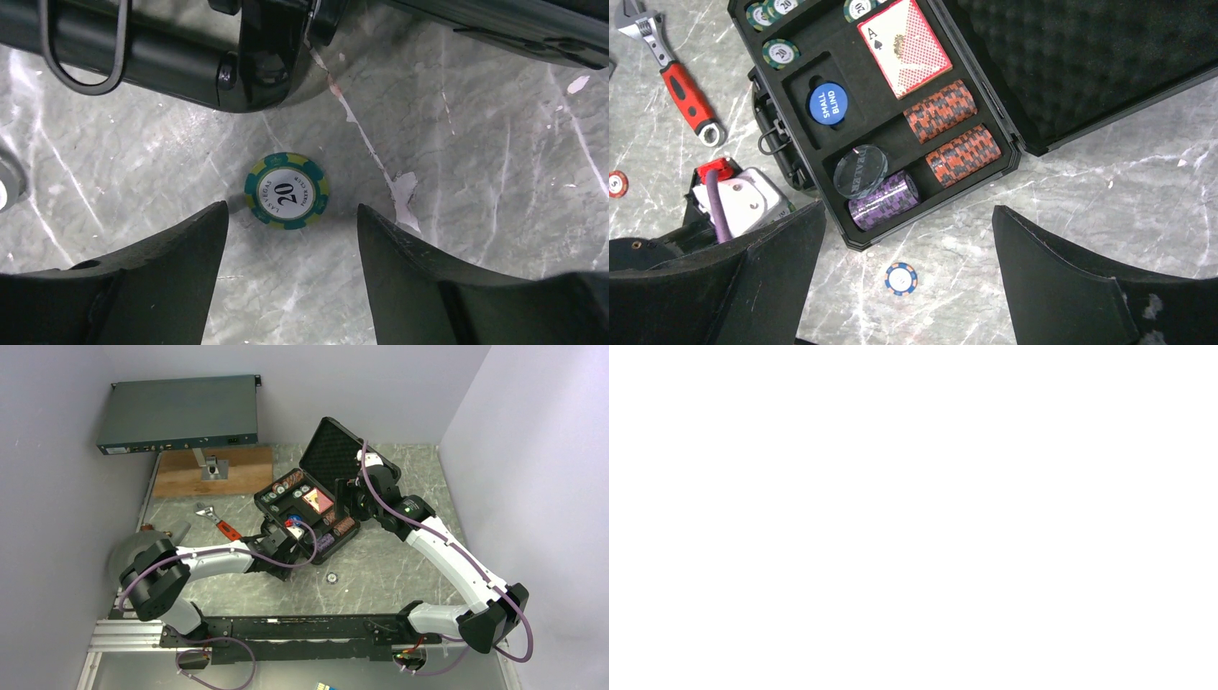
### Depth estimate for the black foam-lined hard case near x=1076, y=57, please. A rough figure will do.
25 centimetres

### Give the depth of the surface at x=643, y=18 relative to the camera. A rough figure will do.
43 centimetres

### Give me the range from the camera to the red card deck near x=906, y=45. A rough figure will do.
32 centimetres

